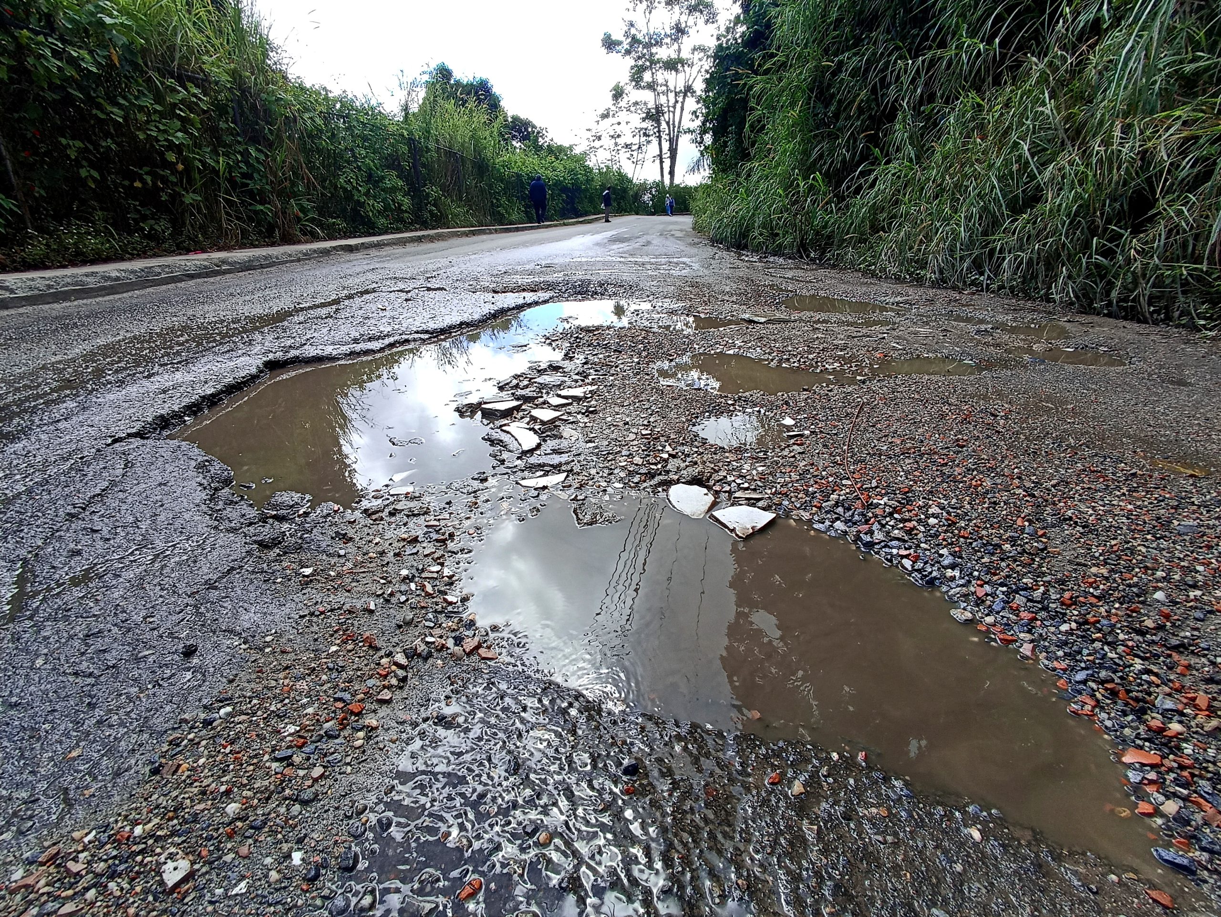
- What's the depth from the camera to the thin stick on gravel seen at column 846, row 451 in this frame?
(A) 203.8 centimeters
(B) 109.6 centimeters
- A
